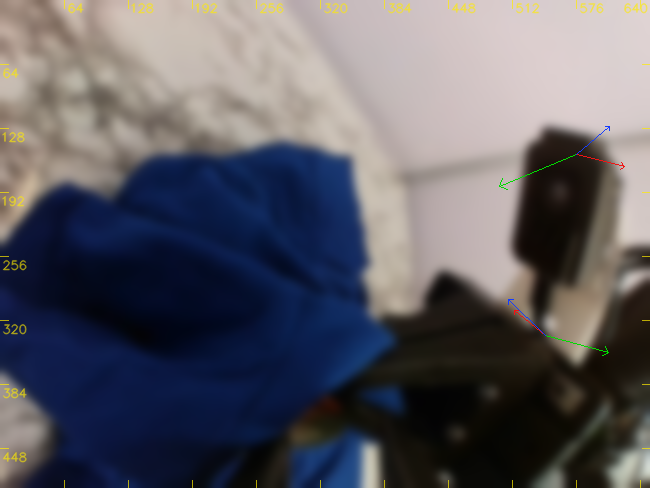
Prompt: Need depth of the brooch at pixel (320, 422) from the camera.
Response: 3.8 in

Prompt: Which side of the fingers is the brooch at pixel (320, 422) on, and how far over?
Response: 0.2 in to the left

